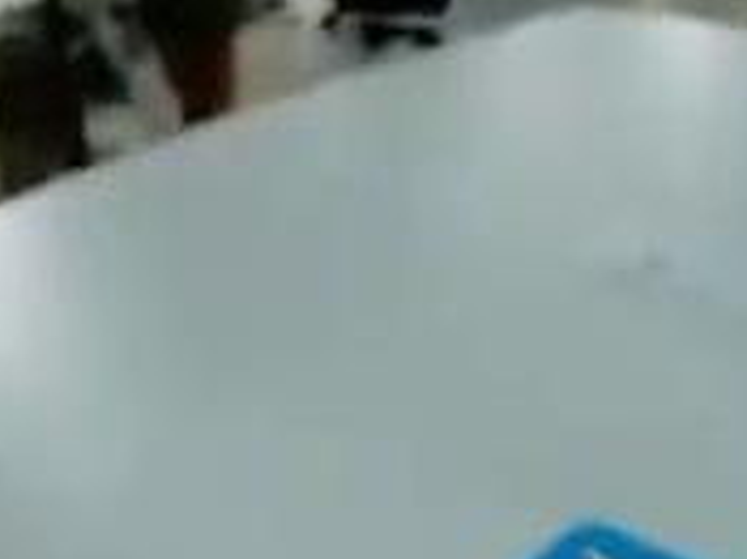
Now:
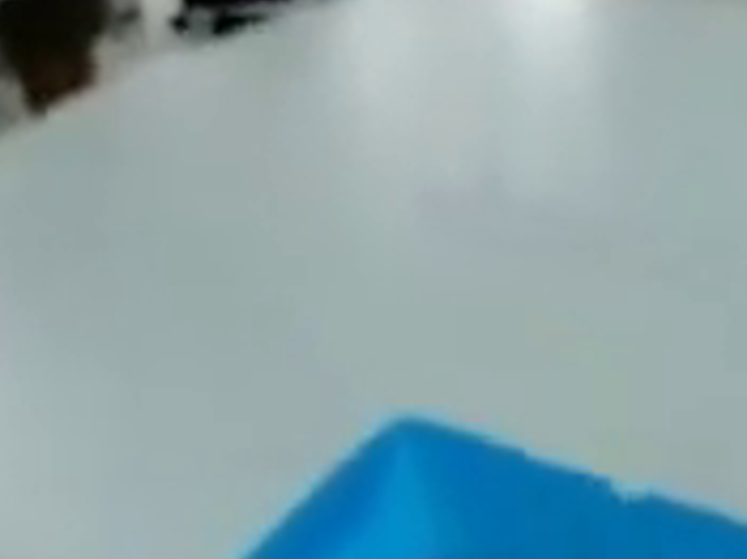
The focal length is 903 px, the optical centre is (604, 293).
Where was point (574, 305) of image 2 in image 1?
[713, 390]
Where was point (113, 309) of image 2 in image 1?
[262, 347]
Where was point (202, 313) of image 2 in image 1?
[352, 362]
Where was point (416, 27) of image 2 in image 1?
[568, 68]
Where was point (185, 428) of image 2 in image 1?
[332, 481]
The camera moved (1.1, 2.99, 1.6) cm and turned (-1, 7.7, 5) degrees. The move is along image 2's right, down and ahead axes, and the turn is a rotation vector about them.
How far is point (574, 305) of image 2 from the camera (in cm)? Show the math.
In image 1: (713, 390)
Lens distortion: small
With the camera's turn undone = (713, 390) rotated by (1, -7.7, -5) degrees = (598, 369)
Parallax in y = 369 - 305 = 64 px
Pixels from centre = 369 - 293 = 76 px
Depth = (focal length × move down - pixels from centre × move ahead) / parallax = (903 × 2.99 - 76 × 1.6) / 64 = (2699.97 - 121.6) / 64 = 2578.37 / 64 = 40.3 cm
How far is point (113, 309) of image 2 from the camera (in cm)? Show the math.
In image 1: (262, 347)
Lens distortion: too large to triangulate
Depth by eye ≈ 39.2 cm
